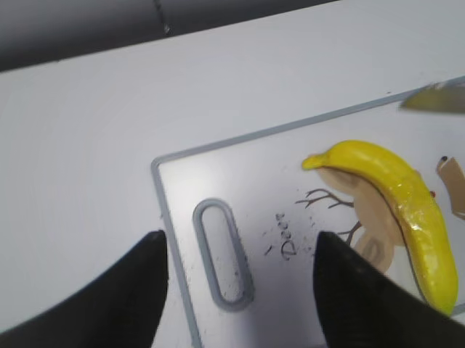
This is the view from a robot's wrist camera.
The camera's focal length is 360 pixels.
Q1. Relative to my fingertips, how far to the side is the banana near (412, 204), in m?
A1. 0.156 m right

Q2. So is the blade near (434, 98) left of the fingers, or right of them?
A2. Right

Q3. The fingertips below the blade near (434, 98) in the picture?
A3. Yes

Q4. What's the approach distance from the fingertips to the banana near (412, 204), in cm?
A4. About 18.8 cm

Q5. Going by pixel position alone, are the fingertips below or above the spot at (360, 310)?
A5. Above

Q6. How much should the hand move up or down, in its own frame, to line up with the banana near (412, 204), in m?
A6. 0.075 m down

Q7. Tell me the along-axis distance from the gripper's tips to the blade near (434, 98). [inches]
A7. About 10.6 in

